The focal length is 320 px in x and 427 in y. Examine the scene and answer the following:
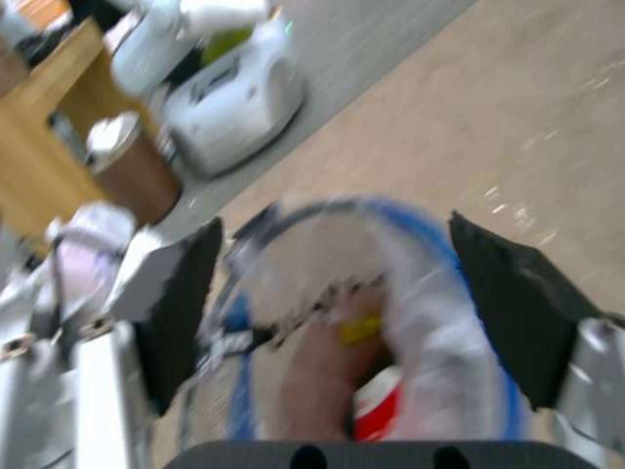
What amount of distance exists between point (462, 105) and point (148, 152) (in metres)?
1.028

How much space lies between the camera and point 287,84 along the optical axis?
113.6cm

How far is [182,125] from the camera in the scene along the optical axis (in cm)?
109.3

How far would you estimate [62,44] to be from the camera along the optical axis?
3.942 feet

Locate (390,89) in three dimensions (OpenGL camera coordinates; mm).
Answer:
(262, 365, -1061)

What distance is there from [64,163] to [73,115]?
0.413m

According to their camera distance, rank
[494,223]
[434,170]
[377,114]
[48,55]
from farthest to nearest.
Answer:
[48,55] → [377,114] → [434,170] → [494,223]

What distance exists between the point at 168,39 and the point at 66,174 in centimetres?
53.0

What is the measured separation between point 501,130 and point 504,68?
0.213 m

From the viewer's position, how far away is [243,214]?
102.3 centimetres

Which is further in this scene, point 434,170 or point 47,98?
point 47,98

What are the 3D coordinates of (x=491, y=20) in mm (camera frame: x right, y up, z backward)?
(587, 528, -1038)

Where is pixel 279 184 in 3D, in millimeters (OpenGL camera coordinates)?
(-108, 122, -1032)

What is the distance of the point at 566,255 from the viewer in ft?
1.827

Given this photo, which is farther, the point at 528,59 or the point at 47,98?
the point at 47,98

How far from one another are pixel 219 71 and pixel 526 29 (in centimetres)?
97.6

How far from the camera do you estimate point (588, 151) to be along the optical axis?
644mm

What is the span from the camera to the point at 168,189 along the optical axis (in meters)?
1.182

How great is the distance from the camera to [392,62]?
115.2 centimetres

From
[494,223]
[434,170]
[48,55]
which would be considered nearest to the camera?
[494,223]

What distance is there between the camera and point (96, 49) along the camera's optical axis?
135.3cm

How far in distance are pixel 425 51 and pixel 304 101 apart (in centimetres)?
46.7

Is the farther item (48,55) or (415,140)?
(48,55)
